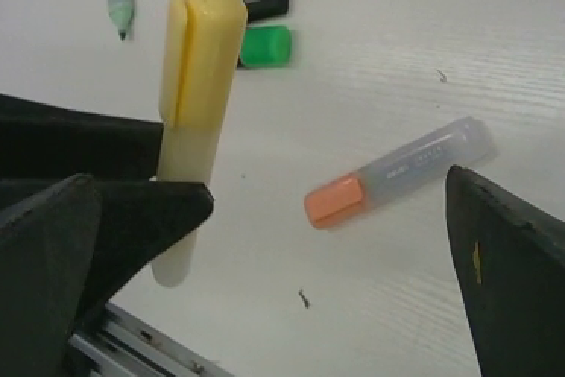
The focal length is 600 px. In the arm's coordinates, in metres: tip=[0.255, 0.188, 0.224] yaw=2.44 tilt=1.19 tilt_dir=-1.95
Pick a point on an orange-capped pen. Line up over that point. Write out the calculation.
Orange-capped pen: pixel (397, 172)
Where the gripper would land: (525, 205)
Offset right in the image ≈ -0.066 m
Offset up in the image ≈ 0.020 m
Image right, in the arm's axes = (cos(yaw), sin(yaw)) = (cos(2.44), sin(2.44)) = (-0.764, 0.645)
Image up, in the arm's axes = (-sin(yaw), cos(yaw)) = (-0.645, -0.764)
Move = offset right × image right + offset up × image up = -0.066 × (-0.764, 0.645) + 0.020 × (-0.645, -0.764) = (0.038, -0.058) m
New position = tip + move = (0.255, 0.188) + (0.038, -0.058) = (0.293, 0.130) m
Length of the move = √(0.038² + (-0.058)²) = 0.069 m
Lined up to begin with (within 0.02 m)? 0.069 ≥ 0.02, so no
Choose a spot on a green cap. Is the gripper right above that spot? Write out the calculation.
Green cap: pixel (265, 46)
Where the gripper would land: (525, 205)
Offset right in the image ≈ -0.151 m
Offset up in the image ≈ 0.108 m
Image right, in the arm's axes = (cos(yaw), sin(yaw)) = (cos(2.44), sin(2.44)) = (-0.764, 0.645)
Image up, in the arm's axes = (-sin(yaw), cos(yaw)) = (-0.645, -0.764)
Move = offset right × image right + offset up × image up = -0.151 × (-0.764, 0.645) + 0.108 × (-0.645, -0.764) = (0.046, -0.180) m
New position = tip + move = (0.255, 0.188) + (0.046, -0.180) = (0.301, 0.008) m
Length of the move = √(0.046² + (-0.180)²) = 0.186 m
Lined up (within 0.02 m)? 0.186 ≥ 0.02, so no
